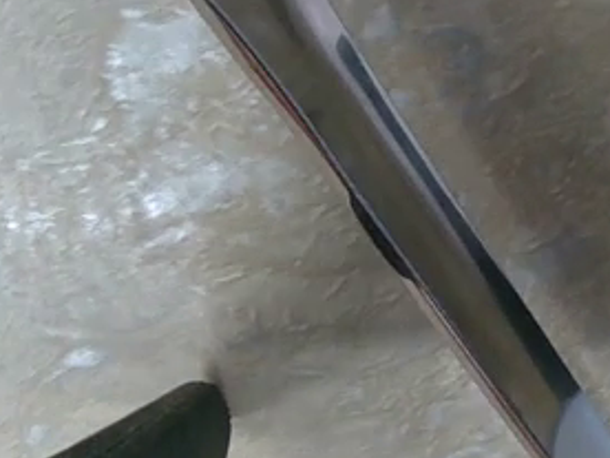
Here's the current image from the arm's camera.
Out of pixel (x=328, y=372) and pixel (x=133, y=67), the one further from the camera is pixel (x=328, y=372).
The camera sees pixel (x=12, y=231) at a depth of 5.8in.
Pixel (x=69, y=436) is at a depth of 6.6in.
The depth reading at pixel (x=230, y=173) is 5.4in.
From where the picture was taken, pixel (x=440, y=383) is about 5.9in away.
